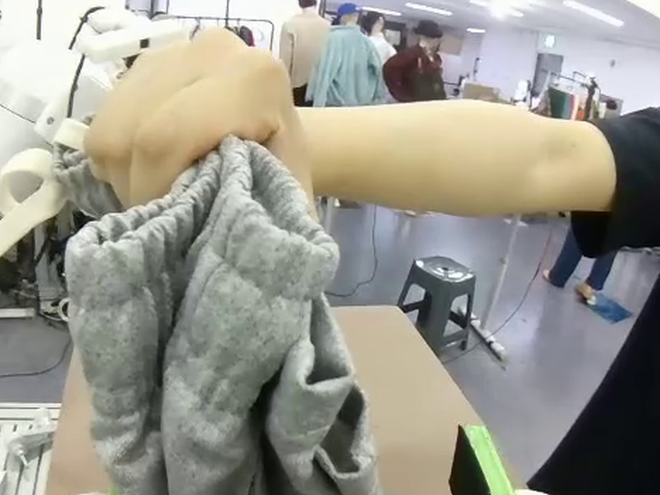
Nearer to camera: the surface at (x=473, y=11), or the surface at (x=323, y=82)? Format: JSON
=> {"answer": "surface at (x=323, y=82)"}
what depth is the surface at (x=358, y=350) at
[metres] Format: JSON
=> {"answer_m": 0.82}
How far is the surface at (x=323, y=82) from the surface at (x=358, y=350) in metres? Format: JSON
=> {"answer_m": 3.16}
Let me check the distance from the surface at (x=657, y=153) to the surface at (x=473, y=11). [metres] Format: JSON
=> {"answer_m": 6.61}
